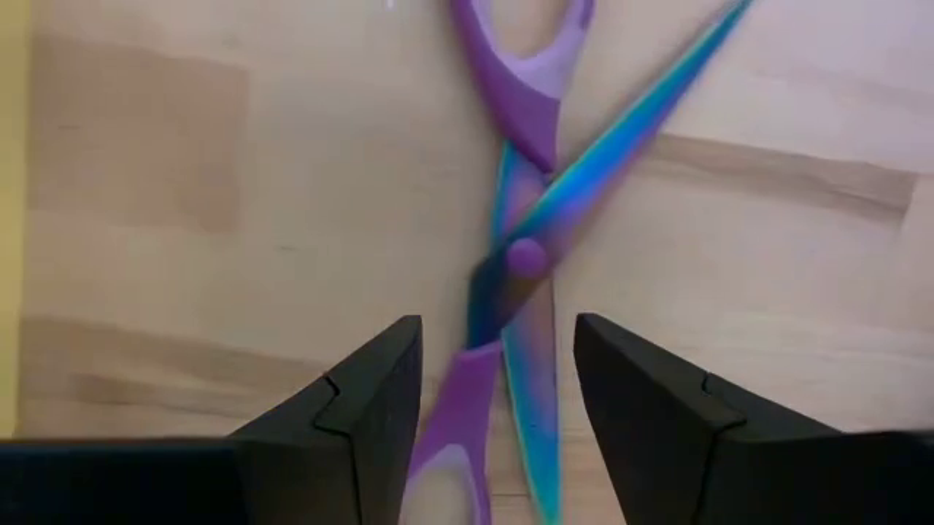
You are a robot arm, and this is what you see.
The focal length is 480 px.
Sideways move to line up with the purple scissors at pixel column 518, row 277, please.
0.4cm to the right

By how much should the gripper move forward to bring its tips level with the purple scissors at pixel column 518, row 277?
2.3cm

